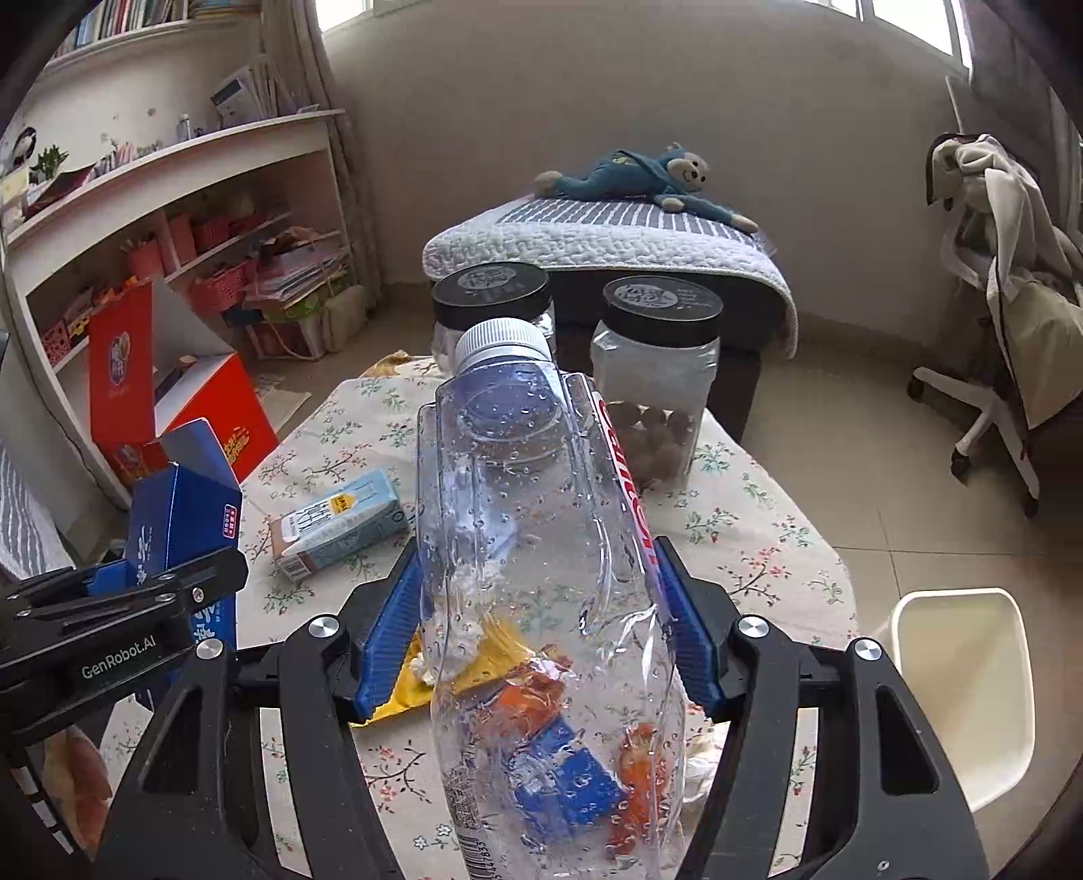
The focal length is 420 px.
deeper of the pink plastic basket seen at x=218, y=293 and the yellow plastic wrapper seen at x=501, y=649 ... pink plastic basket
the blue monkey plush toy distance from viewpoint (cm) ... 69
